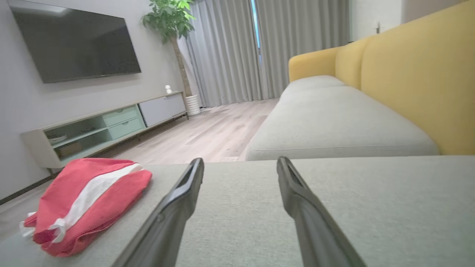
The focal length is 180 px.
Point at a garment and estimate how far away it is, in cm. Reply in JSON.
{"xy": [93, 192], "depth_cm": 33.0}
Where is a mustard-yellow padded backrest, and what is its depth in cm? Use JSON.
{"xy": [418, 71], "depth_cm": 60.1}
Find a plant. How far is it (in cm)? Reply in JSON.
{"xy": [167, 19], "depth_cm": 278.9}
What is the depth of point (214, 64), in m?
3.678
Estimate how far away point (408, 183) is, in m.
0.292
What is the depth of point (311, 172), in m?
0.371
